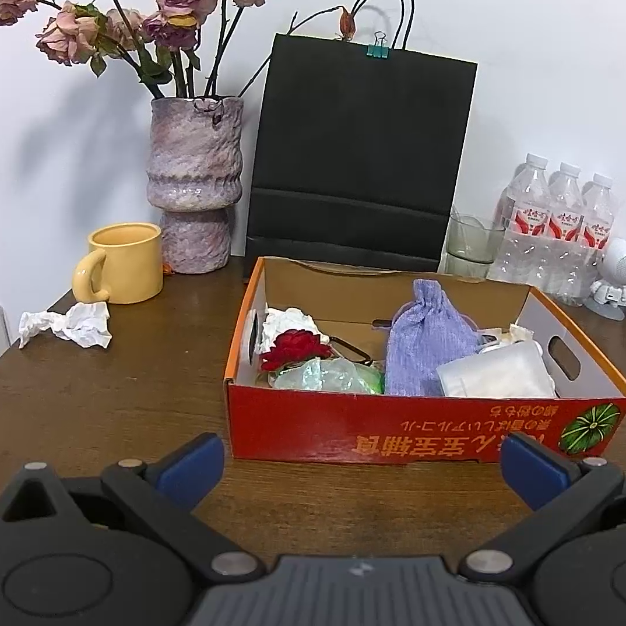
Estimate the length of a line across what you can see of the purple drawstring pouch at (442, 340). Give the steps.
True span ~ 8.2 cm
Edge pixels: (389, 335), (478, 344)
Span in pixels = sqrt((478 - 389)**2 + (344 - 335)**2) = 89 px
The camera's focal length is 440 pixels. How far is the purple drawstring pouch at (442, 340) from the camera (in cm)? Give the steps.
Distance = focal length * true span / span in pixels = 440 * 8.2 / 89 = 40.5 cm
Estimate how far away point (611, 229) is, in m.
0.675
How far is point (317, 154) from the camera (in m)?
0.503
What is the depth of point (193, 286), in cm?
53.7
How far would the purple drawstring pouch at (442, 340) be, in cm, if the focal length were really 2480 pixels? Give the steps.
Distance = focal length * true span / span in pixels = 2480 * 8.2 / 89 = 228.5 cm
